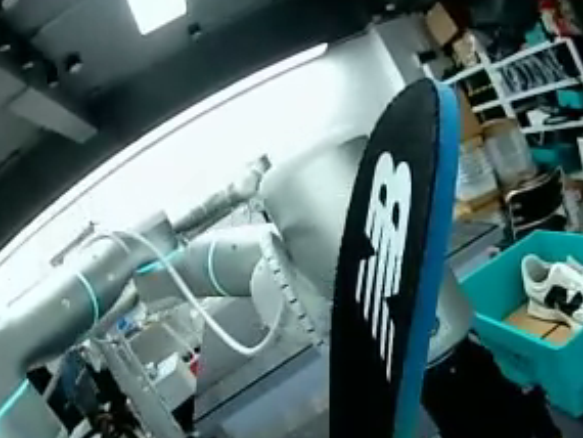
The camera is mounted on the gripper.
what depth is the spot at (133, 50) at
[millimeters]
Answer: 4159 millimeters.
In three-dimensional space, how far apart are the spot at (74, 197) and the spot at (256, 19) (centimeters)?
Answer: 286.1 centimeters.
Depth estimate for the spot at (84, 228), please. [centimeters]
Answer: 203.3 centimeters.
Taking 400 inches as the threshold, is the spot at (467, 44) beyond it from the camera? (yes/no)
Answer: No.
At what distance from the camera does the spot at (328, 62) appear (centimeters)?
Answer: 490.0 centimeters.
